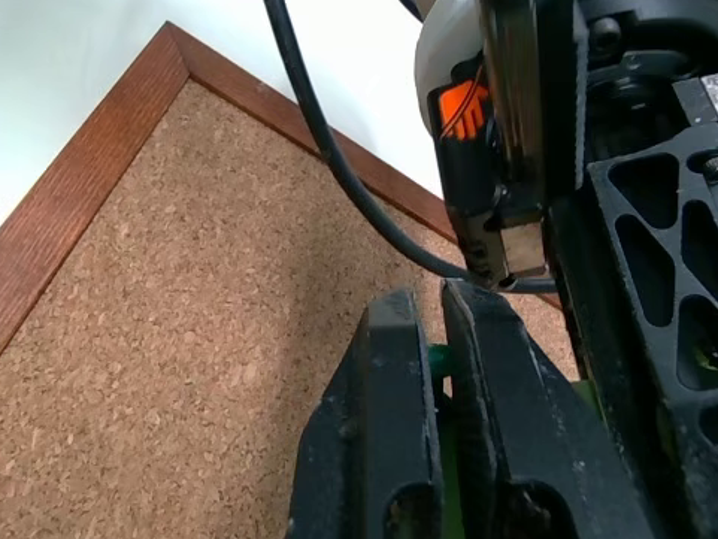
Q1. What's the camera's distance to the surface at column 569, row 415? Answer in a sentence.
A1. From the lens, the surface at column 569, row 415 is about 7cm away.

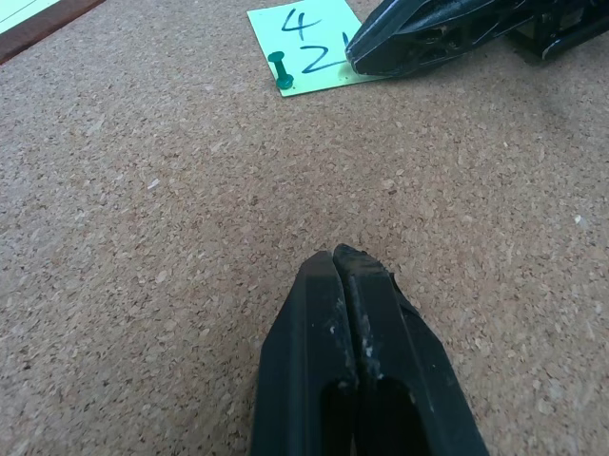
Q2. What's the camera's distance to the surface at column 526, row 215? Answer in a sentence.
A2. From the lens, the surface at column 526, row 215 is about 12cm away.

